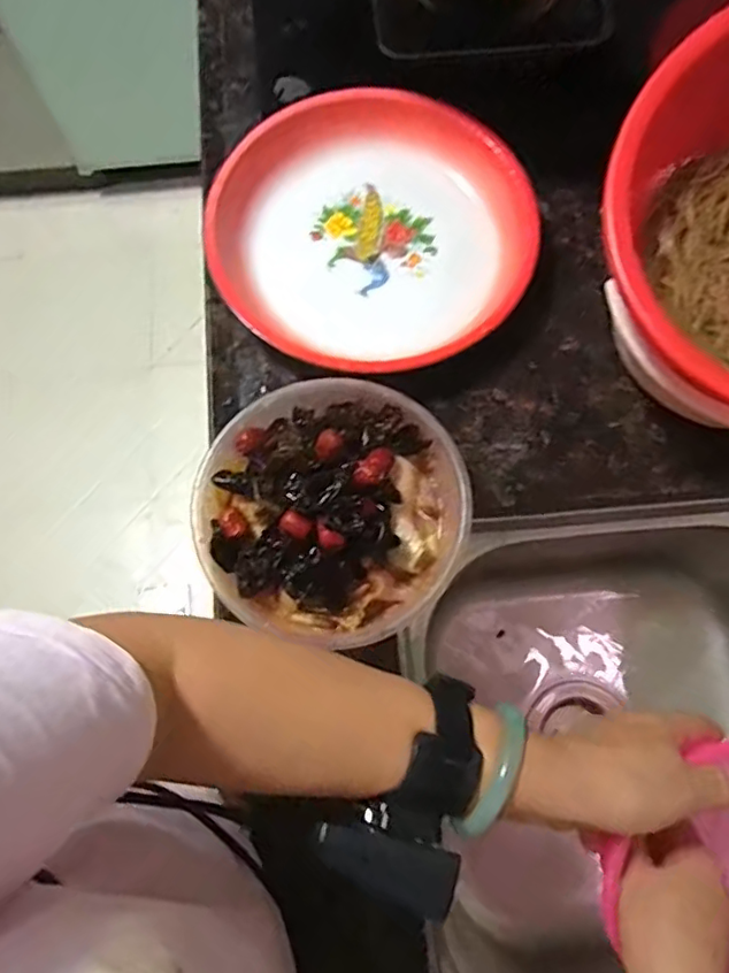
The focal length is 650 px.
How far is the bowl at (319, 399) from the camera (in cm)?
46.5
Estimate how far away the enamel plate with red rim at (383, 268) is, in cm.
55.7
